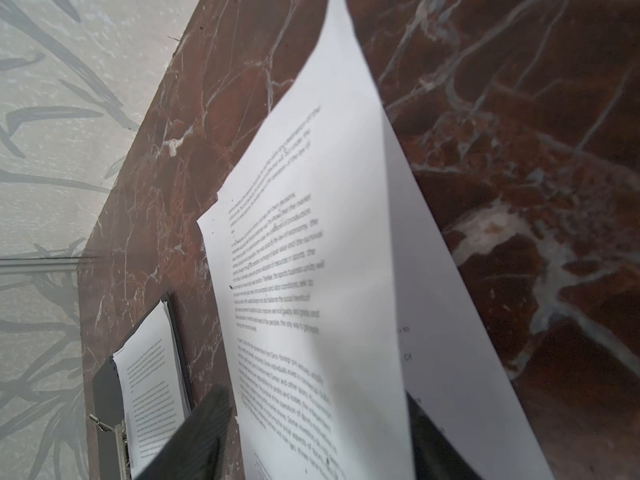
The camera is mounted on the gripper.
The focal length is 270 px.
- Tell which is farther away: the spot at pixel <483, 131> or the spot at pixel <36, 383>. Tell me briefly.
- The spot at pixel <36, 383>, it's more distant.
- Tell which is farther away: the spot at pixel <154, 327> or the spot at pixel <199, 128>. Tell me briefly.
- The spot at pixel <154, 327>, it's more distant.
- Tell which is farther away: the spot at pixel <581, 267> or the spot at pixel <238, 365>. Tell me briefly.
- The spot at pixel <238, 365>, it's more distant.
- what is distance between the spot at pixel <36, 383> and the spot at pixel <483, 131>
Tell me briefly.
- Around 40.8 inches.
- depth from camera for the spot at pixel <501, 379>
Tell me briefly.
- About 4.7 inches.
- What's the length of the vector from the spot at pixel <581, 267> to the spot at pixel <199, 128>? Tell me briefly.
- I'd say 12.4 inches.
